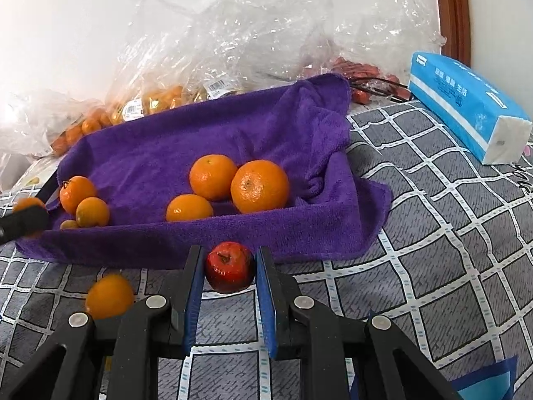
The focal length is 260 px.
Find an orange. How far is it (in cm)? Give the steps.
Position in the image: (260, 185)
Opposite edges: (231, 189), (288, 181)
Size in pixels = sqrt((288 - 231)^2 + (189 - 181)^2) = 58 px
Actual size: about 4.0 cm
Distance from the camera = focal length * actual size / size in pixels = 260 * 4.0 / 58 = 17.9 cm
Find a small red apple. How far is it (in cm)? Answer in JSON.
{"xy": [230, 266], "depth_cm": 10.8}
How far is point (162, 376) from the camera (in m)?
0.11
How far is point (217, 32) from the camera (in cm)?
33.8
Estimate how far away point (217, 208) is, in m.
0.20
